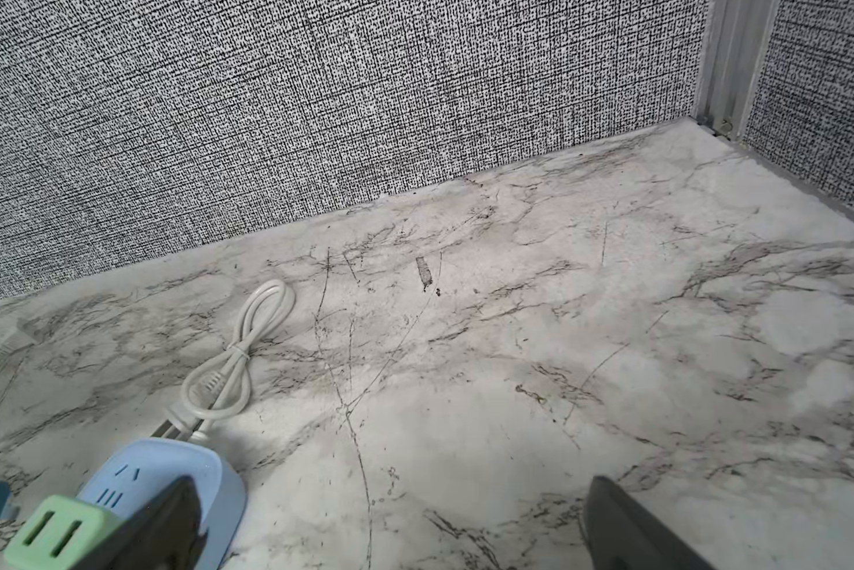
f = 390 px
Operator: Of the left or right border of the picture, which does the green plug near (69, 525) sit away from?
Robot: right
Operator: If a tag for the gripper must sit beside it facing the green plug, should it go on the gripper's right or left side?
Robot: left
